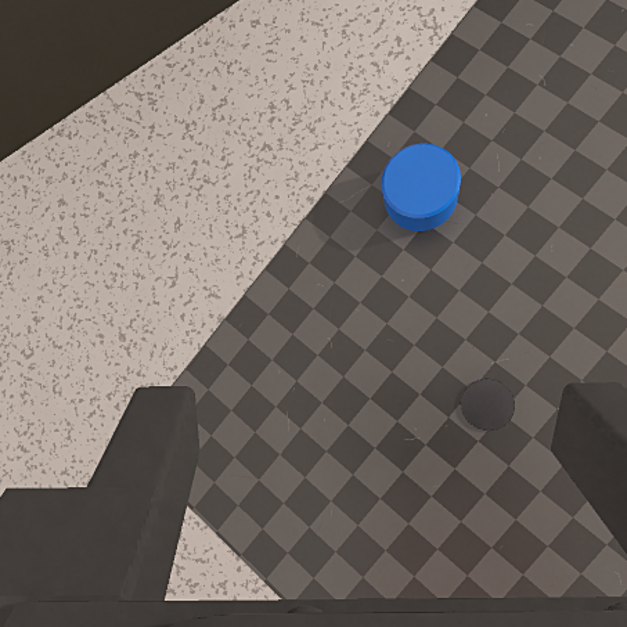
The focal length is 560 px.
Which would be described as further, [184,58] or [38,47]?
[38,47]

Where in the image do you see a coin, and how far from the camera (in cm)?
(487, 404), 26.3 cm

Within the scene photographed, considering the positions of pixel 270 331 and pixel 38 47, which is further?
pixel 38 47

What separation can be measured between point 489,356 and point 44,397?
0.787ft

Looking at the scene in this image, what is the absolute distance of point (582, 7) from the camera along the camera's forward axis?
0.284 meters

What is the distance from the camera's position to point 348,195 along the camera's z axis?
293mm

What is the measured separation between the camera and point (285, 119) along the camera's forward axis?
30.6cm

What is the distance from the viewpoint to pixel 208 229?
0.306 metres

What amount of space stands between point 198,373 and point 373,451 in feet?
0.325

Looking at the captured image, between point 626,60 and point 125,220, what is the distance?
26.5cm

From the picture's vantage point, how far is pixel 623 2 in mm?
281

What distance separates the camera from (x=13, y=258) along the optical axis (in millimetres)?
327

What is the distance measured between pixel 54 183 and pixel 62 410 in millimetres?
133

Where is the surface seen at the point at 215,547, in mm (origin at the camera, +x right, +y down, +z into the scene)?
(-50, 119, 280)

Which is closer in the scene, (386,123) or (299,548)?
(299,548)

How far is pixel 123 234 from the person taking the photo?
1.035 feet

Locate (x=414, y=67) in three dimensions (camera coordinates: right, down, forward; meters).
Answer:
(0.052, -0.126, 0.297)

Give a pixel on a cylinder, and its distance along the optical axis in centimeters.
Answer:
[421, 187], 26.2 centimeters

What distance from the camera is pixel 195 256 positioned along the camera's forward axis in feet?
1.001
